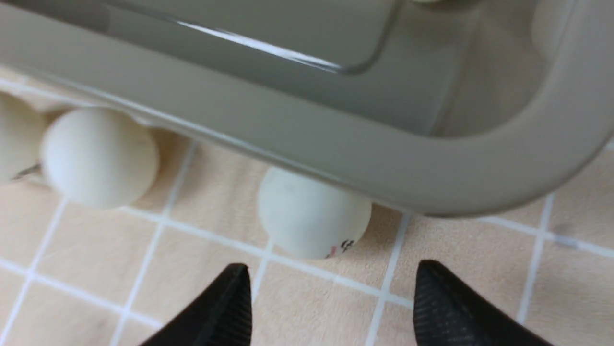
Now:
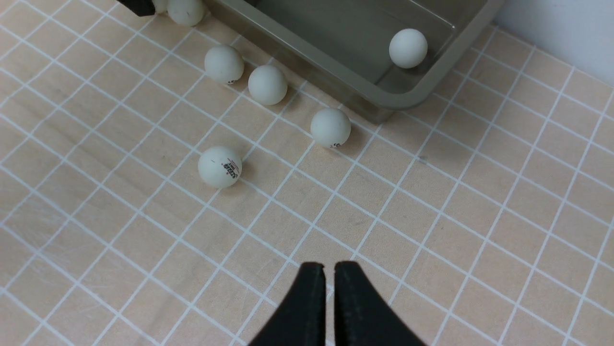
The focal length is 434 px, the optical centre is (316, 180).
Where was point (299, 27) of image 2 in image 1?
out of view
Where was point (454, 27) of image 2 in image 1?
out of view
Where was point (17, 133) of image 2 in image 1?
out of view
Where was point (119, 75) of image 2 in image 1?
out of view
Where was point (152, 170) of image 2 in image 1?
out of view
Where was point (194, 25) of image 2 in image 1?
out of view
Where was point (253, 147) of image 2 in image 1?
[117, 326]
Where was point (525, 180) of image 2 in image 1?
out of view
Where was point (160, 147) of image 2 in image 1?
out of view
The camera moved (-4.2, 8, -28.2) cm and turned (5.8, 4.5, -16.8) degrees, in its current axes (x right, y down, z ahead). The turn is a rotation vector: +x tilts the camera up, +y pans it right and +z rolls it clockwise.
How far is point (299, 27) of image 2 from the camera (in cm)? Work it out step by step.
Match in image 1: out of view, so can't triangulate
Depth ≈ 49.9 cm
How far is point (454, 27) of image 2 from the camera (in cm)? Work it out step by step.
Match in image 1: out of view, so can't triangulate
Depth ≈ 50.3 cm
